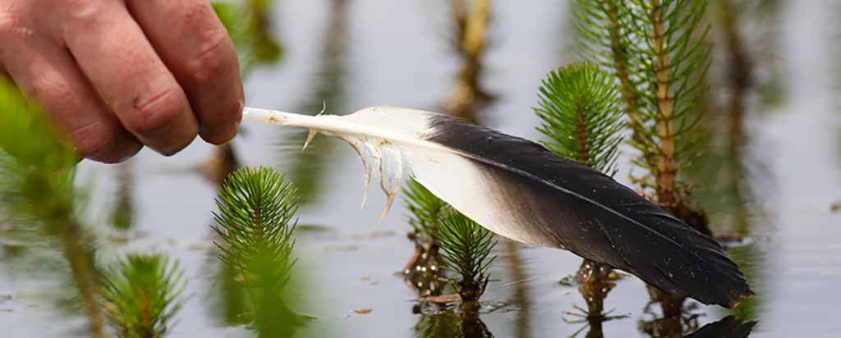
| the feather at [529, 195] long side (inches) | 6 |
| measured depth of the feather at [529, 195] (inches) | 14 |
| true width of the feather at [529, 195] (inches) | 1 |
